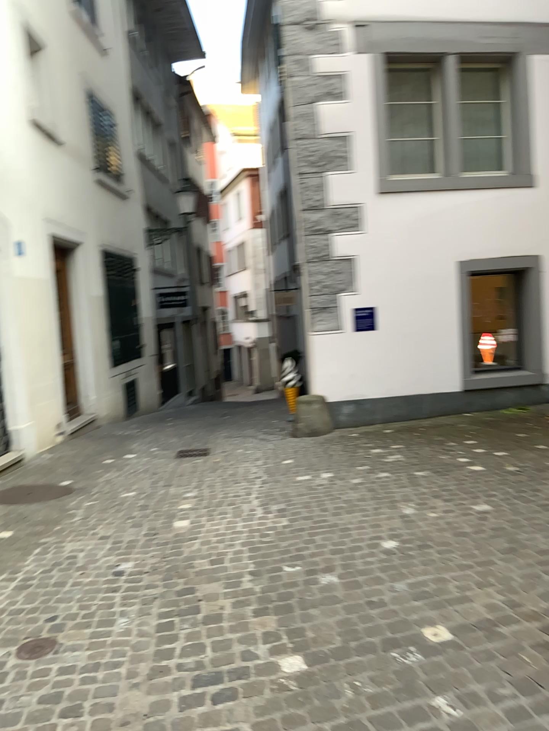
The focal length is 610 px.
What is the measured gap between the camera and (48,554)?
3.73 m

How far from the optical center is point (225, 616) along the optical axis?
2744 millimetres

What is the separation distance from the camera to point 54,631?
2740 mm

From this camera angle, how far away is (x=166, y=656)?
8.06 feet

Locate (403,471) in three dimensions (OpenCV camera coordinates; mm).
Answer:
(1030, 903, 4848)

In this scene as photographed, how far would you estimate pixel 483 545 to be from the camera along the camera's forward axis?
321 cm

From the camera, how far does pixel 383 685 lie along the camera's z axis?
6.97ft

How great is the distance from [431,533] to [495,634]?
1.09 m

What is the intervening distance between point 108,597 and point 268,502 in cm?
158

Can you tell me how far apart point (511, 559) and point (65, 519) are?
3007 mm

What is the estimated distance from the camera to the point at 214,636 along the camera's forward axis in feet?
8.46

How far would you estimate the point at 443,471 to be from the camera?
4.70m

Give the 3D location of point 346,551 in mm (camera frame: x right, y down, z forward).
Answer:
(397, 1059, 3338)

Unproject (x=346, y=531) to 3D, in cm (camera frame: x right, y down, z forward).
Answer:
(43, 104, 365)

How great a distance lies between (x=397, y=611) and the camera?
2.61 metres
